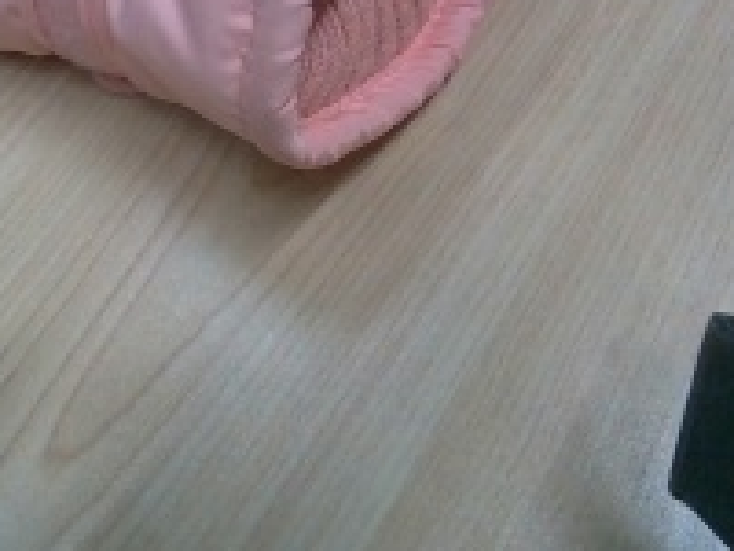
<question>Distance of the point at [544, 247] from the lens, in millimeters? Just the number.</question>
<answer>134</answer>
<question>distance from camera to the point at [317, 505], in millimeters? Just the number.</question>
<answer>111</answer>
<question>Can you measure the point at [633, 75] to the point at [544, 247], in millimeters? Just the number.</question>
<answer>41</answer>
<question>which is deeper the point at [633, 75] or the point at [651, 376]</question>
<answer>point at [633, 75]</answer>
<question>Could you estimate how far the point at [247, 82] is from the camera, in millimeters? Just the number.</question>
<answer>117</answer>
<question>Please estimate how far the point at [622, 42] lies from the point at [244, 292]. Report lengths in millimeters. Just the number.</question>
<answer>84</answer>
